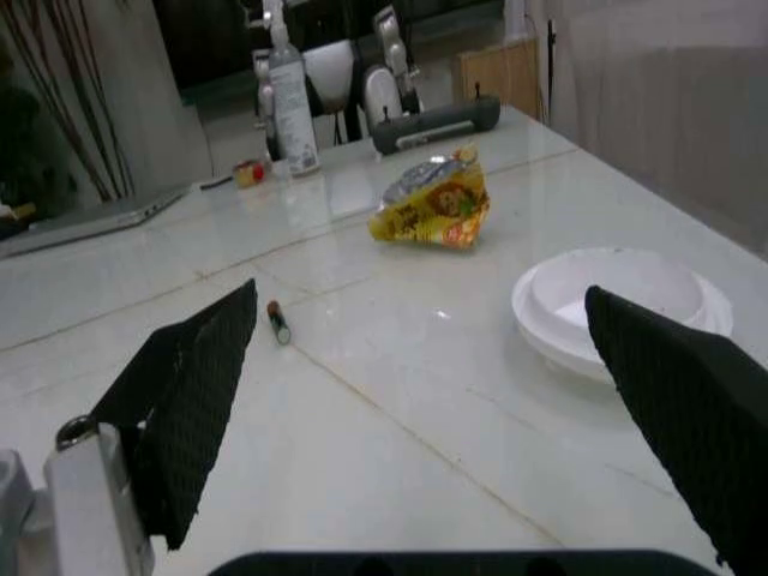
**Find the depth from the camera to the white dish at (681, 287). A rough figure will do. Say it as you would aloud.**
twenty centimetres

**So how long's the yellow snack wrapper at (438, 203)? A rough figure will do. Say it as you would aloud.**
nine centimetres

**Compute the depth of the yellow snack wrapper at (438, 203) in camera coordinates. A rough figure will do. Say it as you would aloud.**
thirty-four centimetres

